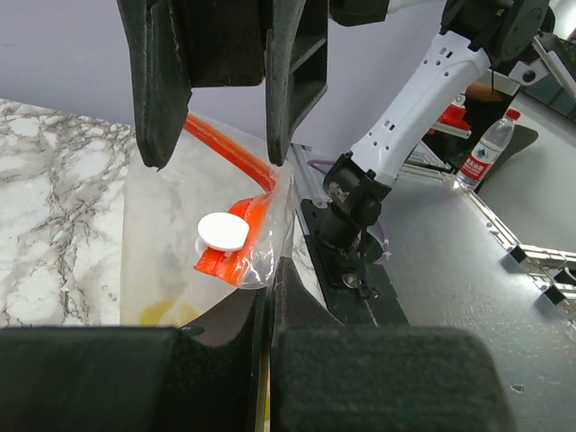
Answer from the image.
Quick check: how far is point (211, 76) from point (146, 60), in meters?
0.060 m.
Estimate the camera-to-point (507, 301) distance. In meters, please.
0.633 m.
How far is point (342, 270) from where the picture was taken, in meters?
0.532 m.
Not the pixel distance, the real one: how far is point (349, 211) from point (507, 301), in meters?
0.375 m.
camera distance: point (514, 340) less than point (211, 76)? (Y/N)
N.
